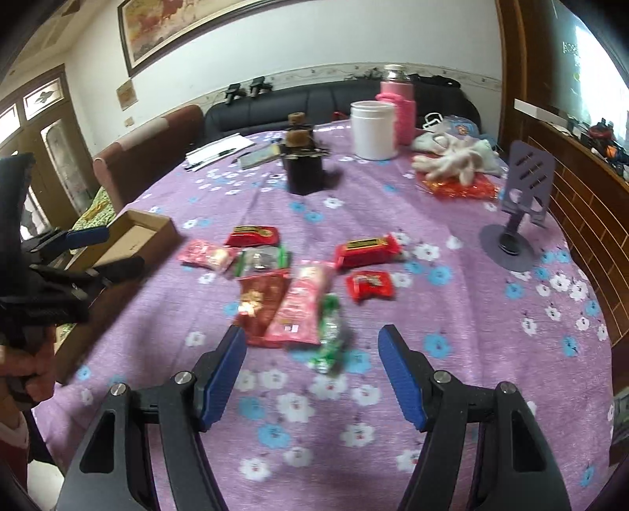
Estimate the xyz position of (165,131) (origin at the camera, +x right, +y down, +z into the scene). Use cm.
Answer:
(-102.0, -92.6, 125.9)

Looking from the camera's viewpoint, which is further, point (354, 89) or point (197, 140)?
point (197, 140)

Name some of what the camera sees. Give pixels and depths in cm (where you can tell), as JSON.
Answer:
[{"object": "green-ended candy", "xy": [330, 334], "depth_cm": 17.1}, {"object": "pink packet", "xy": [301, 305], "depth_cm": 19.1}, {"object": "pink flask", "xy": [399, 110]}, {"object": "black pot", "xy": [305, 169], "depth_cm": 32.2}, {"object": "purple phone stand", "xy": [519, 204]}, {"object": "white jar", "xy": [372, 130], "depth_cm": 37.1}]

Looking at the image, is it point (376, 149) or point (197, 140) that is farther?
point (197, 140)

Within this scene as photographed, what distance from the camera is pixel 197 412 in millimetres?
60

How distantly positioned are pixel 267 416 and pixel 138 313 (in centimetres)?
20.4

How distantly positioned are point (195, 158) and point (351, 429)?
75.4cm

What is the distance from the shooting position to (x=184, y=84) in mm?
1398

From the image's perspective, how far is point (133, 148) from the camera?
1.052 m

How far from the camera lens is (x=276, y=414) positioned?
147 mm

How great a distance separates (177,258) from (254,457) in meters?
0.265

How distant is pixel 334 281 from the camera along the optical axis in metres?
0.227

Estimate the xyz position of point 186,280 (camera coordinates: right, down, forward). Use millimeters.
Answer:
(-149, 19, 259)

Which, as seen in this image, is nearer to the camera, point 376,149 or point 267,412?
point 267,412

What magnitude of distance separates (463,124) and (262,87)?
4.188ft

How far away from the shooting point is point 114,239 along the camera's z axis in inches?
14.37

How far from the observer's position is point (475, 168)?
0.989 ft

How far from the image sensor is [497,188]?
0.256 metres
